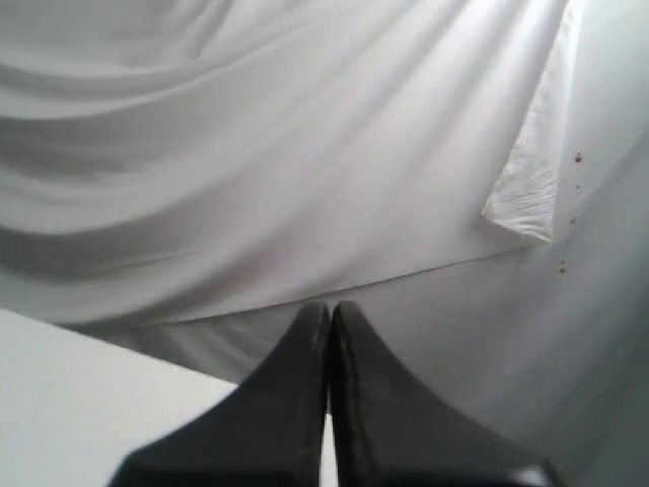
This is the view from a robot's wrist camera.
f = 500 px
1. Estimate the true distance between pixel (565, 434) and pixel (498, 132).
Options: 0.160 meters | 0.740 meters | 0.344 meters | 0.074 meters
0.740 meters
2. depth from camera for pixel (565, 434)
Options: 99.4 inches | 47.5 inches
47.5 inches
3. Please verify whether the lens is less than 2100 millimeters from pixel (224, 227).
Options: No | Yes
Yes
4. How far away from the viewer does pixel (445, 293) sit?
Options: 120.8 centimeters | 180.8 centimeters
120.8 centimeters
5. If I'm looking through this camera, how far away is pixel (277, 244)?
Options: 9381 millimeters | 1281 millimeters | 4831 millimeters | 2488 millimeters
1281 millimeters
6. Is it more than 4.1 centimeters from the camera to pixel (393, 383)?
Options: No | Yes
Yes
